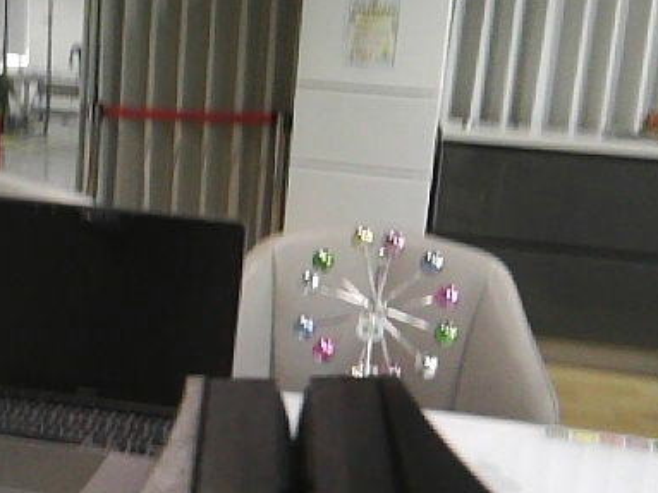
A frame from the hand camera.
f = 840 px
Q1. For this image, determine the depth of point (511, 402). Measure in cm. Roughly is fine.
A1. It's roughly 102 centimetres from the lens.

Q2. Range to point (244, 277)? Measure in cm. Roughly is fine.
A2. Around 110 centimetres.

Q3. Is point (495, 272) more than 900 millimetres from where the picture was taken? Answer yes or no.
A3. yes

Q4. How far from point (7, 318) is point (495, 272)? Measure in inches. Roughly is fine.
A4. Approximately 24 inches.

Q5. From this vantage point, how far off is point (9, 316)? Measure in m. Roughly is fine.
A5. About 0.90 metres.

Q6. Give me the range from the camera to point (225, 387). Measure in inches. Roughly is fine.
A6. It's 4 inches away.

